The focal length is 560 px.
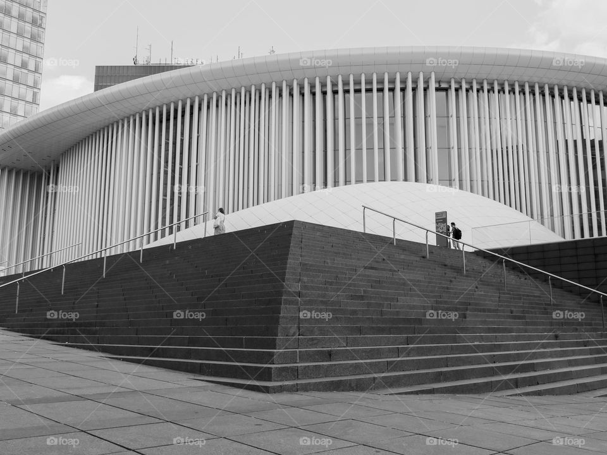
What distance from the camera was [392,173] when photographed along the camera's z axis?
28.2 metres

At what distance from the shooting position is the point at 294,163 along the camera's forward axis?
28.2 meters

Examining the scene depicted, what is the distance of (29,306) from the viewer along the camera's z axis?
1589 centimetres

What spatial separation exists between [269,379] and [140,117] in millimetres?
29176

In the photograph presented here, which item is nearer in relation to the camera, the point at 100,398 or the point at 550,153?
the point at 100,398

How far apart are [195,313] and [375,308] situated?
10.4ft

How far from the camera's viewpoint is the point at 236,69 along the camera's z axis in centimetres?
2833

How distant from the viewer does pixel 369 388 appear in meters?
7.18

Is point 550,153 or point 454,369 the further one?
point 550,153

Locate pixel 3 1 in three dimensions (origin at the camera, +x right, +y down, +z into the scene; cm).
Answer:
(-3318, -2500, 6194)

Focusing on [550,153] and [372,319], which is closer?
[372,319]

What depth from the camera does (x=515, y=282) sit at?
15.5m

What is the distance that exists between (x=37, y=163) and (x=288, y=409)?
138ft

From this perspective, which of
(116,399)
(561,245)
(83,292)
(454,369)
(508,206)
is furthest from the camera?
(508,206)

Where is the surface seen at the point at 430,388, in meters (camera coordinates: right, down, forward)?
(1.65, 2.10, 7.30)

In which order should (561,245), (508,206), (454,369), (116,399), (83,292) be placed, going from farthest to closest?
1. (508,206)
2. (561,245)
3. (83,292)
4. (454,369)
5. (116,399)

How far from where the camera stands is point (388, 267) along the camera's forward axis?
12703 millimetres

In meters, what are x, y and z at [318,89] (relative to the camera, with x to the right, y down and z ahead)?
(0.78, -7.22, 29.28)

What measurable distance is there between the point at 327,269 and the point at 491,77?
72.3ft

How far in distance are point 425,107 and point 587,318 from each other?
1739cm

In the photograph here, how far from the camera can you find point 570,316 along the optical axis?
541 inches

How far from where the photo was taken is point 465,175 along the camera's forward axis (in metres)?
27.9

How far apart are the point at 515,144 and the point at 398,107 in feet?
20.9
